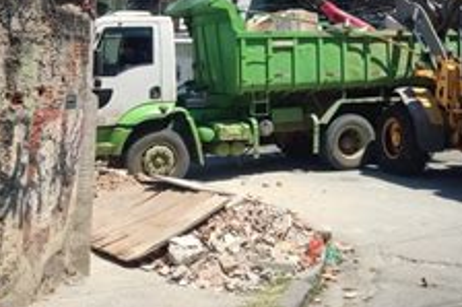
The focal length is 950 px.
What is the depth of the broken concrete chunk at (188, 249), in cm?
837.5
